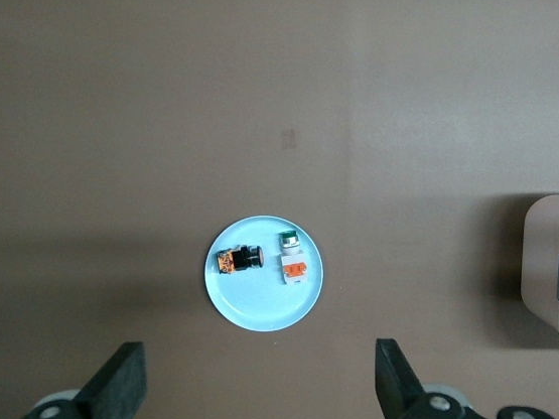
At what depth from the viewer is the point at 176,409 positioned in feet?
2.131

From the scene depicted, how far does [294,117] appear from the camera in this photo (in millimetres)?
606

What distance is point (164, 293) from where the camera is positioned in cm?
63.2

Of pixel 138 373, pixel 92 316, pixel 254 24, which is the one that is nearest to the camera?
pixel 138 373

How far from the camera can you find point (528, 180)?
2.001ft

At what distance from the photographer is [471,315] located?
2.068 ft

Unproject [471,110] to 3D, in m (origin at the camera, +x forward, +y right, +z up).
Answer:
(0.601, 0.303, 0.156)

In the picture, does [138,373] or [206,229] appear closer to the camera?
[138,373]

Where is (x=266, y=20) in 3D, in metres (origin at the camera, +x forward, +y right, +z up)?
(0.593, -0.020, 0.291)

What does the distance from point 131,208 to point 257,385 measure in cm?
35.1

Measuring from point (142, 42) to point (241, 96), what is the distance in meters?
0.173

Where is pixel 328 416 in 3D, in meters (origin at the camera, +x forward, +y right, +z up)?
(0.648, 0.082, -0.343)

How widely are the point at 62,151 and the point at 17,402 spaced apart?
41.9 centimetres

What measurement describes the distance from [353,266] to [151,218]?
329 millimetres

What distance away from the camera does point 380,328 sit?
63.4 cm

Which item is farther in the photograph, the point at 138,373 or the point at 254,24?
the point at 254,24

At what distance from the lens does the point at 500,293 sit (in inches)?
24.66

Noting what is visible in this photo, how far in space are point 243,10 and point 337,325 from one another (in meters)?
0.518

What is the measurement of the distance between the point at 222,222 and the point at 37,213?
293 millimetres

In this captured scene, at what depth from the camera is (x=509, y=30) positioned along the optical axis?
0.590 metres

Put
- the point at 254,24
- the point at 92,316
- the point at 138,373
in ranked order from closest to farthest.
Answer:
the point at 138,373 → the point at 254,24 → the point at 92,316

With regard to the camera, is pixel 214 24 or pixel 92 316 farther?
pixel 92 316

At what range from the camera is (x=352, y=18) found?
59.1 centimetres
